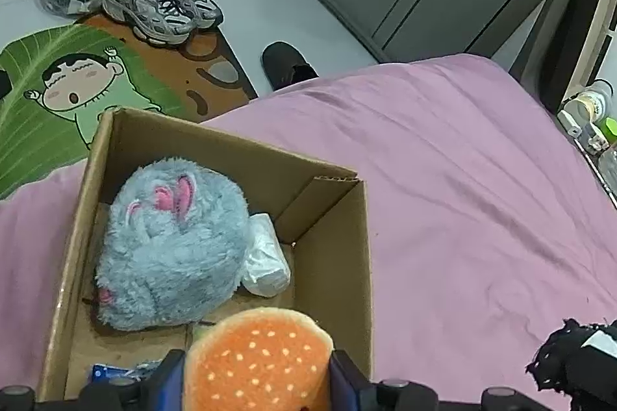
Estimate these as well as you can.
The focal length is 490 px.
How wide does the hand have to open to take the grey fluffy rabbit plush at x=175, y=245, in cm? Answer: 7.4
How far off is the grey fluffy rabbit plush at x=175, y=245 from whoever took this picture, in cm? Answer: 24.4
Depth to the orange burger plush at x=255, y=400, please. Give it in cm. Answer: 12.4
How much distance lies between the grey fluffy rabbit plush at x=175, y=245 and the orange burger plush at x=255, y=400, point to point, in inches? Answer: 5.3
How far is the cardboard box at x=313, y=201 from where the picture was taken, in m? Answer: 0.299
